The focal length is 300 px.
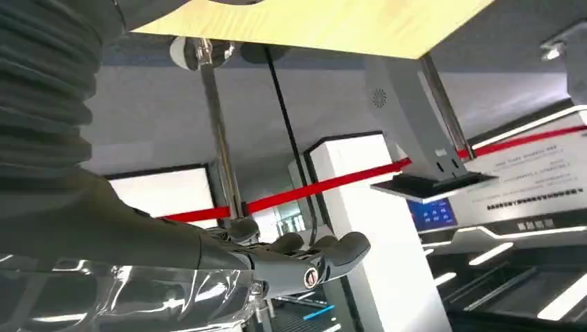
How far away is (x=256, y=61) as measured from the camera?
6.031 feet

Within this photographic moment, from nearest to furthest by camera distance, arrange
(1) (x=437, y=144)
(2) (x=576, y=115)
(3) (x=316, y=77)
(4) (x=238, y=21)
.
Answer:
1. (4) (x=238, y=21)
2. (1) (x=437, y=144)
3. (3) (x=316, y=77)
4. (2) (x=576, y=115)

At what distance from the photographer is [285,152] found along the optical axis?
3.933 meters

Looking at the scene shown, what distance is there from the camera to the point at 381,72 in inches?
56.33

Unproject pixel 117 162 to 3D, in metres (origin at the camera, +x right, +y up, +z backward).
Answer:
(-1.616, 0.060, -2.719)

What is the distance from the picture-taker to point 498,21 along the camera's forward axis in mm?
2108

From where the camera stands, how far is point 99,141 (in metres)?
2.251

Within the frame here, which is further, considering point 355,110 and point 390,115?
point 355,110

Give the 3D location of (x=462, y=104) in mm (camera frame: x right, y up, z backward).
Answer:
(2257, 868, -3983)

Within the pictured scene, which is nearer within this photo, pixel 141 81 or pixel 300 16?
pixel 300 16

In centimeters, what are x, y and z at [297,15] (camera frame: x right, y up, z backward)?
(0.4, 19.9, -38.5)

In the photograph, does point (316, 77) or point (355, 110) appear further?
point (355, 110)

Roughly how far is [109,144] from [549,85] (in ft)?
18.332

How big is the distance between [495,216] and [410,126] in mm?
6820

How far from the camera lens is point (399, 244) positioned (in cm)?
365.8

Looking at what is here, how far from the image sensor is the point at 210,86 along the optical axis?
1.455 m

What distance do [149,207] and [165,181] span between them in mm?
324

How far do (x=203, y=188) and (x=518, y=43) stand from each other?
131.79 inches

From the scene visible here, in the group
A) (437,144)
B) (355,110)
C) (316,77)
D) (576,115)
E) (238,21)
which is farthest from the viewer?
(576,115)

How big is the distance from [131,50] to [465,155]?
1896 millimetres

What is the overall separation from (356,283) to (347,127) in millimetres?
1865

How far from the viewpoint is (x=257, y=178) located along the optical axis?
4.574 m

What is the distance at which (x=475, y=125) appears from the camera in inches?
217.72
